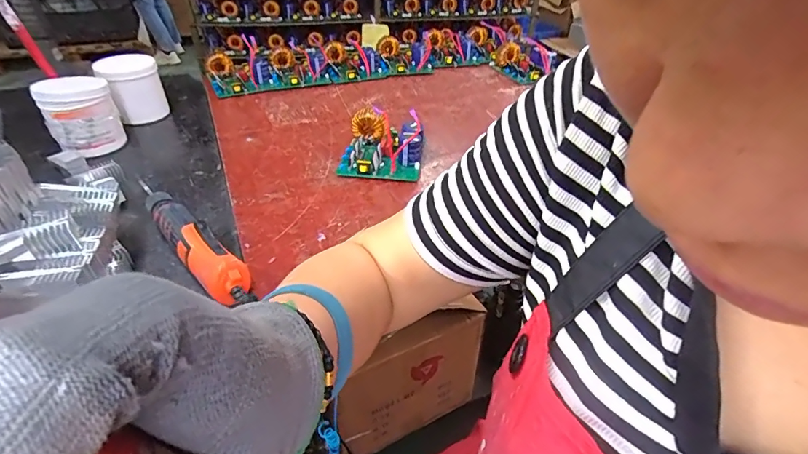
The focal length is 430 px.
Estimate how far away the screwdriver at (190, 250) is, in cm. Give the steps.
Edges: (139, 179), (249, 302)
Actual size across the view ≈ 18.8 cm
Size in the image = √((249 − 139)² + (302 − 179)²) = 165 px
Distance = focal length × actual size ÷ size in the image = 430 × 18.8 ÷ 165 = 49.0 cm
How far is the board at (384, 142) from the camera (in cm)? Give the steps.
Edges: (341, 156), (422, 156)
Actual size across the view ≈ 12.4 cm
Size in the image = 422 − 341 = 81 px
Distance = focal length × actual size ÷ size in the image = 430 × 12.4 ÷ 81 = 65.8 cm
